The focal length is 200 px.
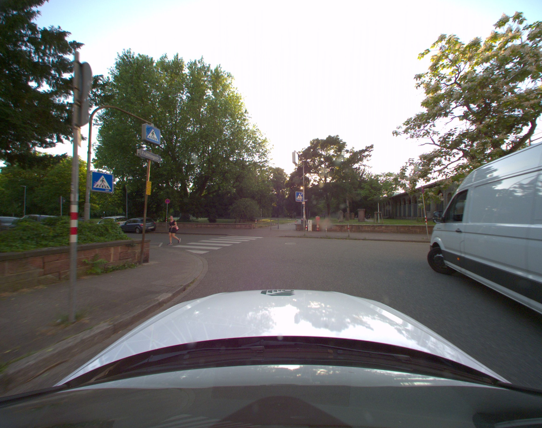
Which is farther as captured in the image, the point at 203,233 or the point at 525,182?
the point at 203,233

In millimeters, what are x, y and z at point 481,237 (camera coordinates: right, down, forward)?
(3620, 425, 3555)

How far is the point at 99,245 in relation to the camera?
5.05 m

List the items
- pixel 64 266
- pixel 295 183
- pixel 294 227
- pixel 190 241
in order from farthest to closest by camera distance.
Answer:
pixel 295 183 → pixel 294 227 → pixel 190 241 → pixel 64 266

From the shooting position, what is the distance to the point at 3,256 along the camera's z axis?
3623 mm

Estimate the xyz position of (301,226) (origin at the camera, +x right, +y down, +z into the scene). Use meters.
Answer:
(2.39, 1.22, 17.92)

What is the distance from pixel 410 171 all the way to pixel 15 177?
62489 mm

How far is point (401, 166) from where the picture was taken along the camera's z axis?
1431cm

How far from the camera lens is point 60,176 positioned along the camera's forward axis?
112 feet

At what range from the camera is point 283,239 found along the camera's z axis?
12293 mm

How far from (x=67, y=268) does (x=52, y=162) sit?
14.3 m

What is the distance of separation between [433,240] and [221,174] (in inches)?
939

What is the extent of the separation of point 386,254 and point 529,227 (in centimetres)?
498

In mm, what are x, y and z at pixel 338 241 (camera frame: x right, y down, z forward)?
(3516, 1540, 11178)

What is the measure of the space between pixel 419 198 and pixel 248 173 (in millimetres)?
15583

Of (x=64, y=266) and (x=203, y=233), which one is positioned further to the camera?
(x=203, y=233)

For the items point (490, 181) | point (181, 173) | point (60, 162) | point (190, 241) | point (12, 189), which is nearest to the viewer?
point (490, 181)

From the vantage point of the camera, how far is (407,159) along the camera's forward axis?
14.7 metres

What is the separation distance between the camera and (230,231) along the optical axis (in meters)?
18.2

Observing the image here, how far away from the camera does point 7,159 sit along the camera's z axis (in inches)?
302

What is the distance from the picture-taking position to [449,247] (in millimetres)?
4771

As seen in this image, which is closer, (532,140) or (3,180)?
(532,140)

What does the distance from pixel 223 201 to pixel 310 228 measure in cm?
1115
